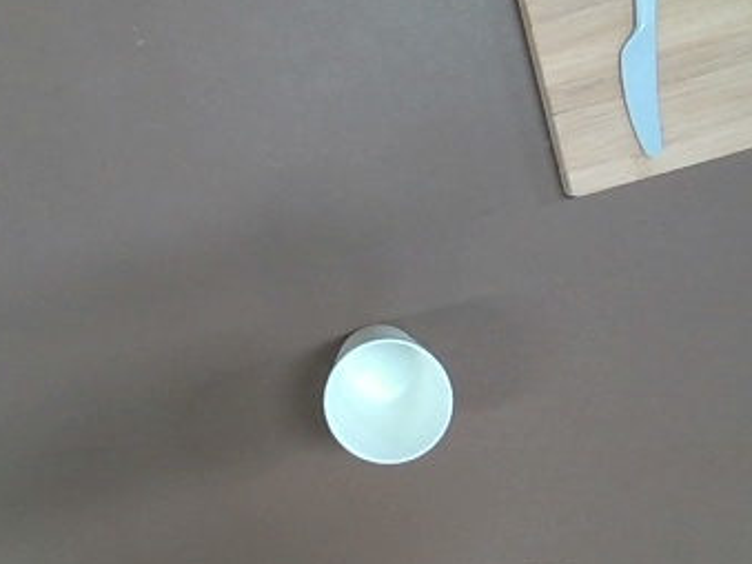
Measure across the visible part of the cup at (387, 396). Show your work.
Actual span ≈ 7.9 cm
Endpoints: (345, 445), (426, 351)
Span in the image = √((426 − 345)² + (445 − 351)²) = 124 px
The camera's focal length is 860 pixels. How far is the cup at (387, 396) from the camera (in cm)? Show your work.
Depth = focal length × actual span / span in the image = 860 × 7.9 / 124 = 54.8 cm
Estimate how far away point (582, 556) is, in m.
0.614
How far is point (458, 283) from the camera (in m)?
0.578
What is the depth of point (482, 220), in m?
0.571
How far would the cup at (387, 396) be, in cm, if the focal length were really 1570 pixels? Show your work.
Depth = focal length × actual span / span in the image = 1570 × 7.9 / 124 = 100.0 cm
